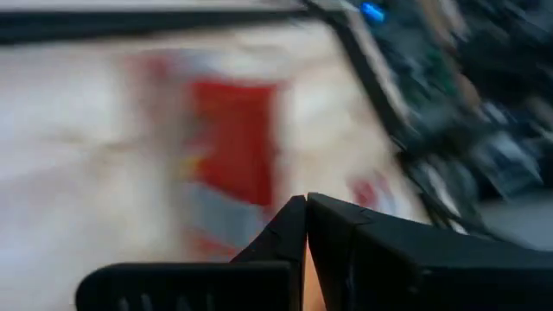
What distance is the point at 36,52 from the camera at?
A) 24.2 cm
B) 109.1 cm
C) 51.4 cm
A
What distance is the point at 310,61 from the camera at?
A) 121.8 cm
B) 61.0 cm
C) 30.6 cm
B
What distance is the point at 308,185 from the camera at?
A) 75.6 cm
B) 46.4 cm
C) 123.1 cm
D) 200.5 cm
B
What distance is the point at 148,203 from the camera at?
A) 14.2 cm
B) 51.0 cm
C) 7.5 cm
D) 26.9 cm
D
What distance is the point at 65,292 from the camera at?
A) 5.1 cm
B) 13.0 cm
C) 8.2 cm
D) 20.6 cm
D
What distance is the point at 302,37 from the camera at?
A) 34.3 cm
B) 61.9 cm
B
